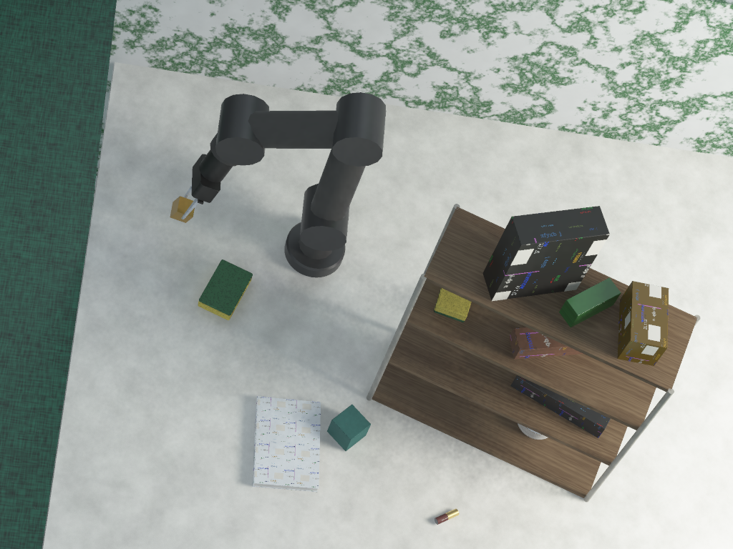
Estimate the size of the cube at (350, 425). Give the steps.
True size: about 7.4 cm
Edge pixels: (335, 440), (361, 415)
Size in pixels = sqrt((361 - 335)^2 + (440 - 415)^2) = 36 px
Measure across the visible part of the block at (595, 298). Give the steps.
True size: about 11.3 cm
Edge pixels: (562, 316), (617, 288)
Size in pixels = sqrt((617 - 562)^2 + (316 - 288)^2) = 62 px
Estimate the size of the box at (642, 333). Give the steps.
True size: about 14.6 cm
Edge pixels: (641, 363), (645, 283)
Size in pixels = sqrt((645 - 641)^2 + (363 - 283)^2) = 80 px
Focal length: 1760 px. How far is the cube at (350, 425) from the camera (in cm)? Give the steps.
Distance = focal length * true size / size in pixels = 1760 * 7.4 / 36 = 361.8 cm
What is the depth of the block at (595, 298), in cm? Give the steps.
Distance = focal length * true size / size in pixels = 1760 * 11.3 / 62 = 320.8 cm
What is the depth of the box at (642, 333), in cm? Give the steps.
Distance = focal length * true size / size in pixels = 1760 * 14.6 / 80 = 321.2 cm
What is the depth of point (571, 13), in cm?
369.6
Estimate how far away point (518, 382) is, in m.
3.471
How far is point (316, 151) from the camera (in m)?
3.898
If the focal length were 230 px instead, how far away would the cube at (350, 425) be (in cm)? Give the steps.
Distance = focal length * true size / size in pixels = 230 * 7.4 / 36 = 47.3 cm
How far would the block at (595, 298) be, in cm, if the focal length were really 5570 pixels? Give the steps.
Distance = focal length * true size / size in pixels = 5570 * 11.3 / 62 = 1015.2 cm
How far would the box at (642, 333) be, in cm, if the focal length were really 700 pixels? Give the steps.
Distance = focal length * true size / size in pixels = 700 * 14.6 / 80 = 127.8 cm
